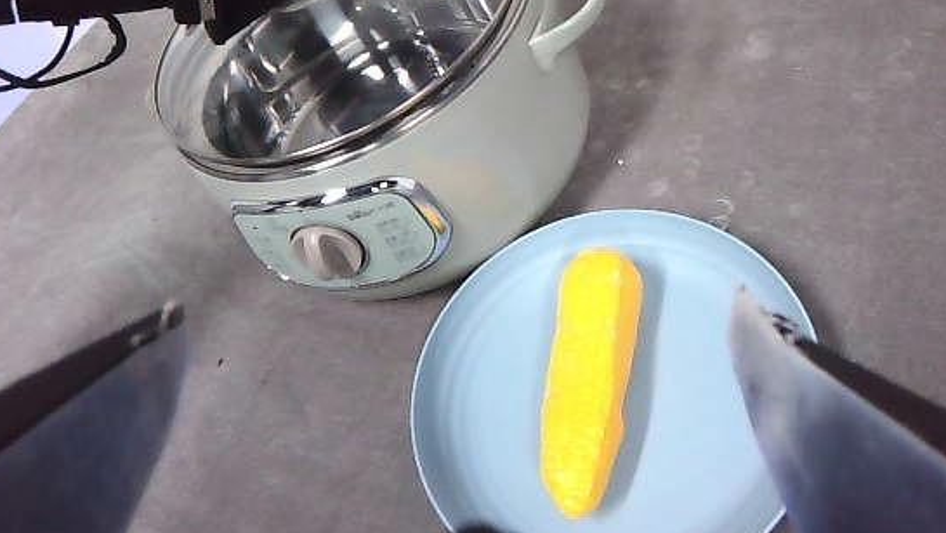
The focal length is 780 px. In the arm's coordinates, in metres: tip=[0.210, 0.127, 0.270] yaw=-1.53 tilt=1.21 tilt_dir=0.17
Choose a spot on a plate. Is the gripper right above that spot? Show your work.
Plate: pixel (471, 429)
Going straight down, the gripper lands: below the picture
Offset right in the picture ≈ -0.082 m
Offset up in the picture ≈ 0.124 m
Picture right, in the arm's axes = (cos(yaw), sin(yaw)) = (cos(-1.53), sin(-1.53)) = (0.041, -0.999)
Picture up, in the arm's axes = (-sin(yaw), cos(yaw)) = (0.999, 0.041)
Move = offset right * picture right + offset up * picture up = -0.082 * (0.041, -0.999) + 0.124 * (0.999, 0.041) = (0.121, 0.087) m
New position = tip + move = (0.210, 0.127) + (0.121, 0.087) = (0.331, 0.214) m
Distance to move = sqrt(0.121^2 + 0.087^2) = 0.149 m
Lined up (within 0.02 m)? 0.149 >= 0.02, so no
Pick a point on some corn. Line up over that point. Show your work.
Corn: pixel (592, 379)
Going straight down, the gripper lands: below the picture
Offset right in the picture ≈ -0.011 m
Offset up in the picture ≈ 0.120 m
Picture right, in the arm's axes = (cos(yaw), sin(yaw)) = (cos(-1.53), sin(-1.53)) = (0.041, -0.999)
Picture up, in the arm's axes = (-sin(yaw), cos(yaw)) = (0.999, 0.041)
Move = offset right * picture right + offset up * picture up = -0.011 * (0.041, -0.999) + 0.120 * (0.999, 0.041) = (0.119, 0.016) m
New position = tip + move = (0.210, 0.127) + (0.119, 0.016) = (0.329, 0.143) m
Distance to move = sqrt(0.119^2 + 0.016^2) = 0.120 m
Lined up to begin with (within 0.02 m)? 0.120 >= 0.02, so no
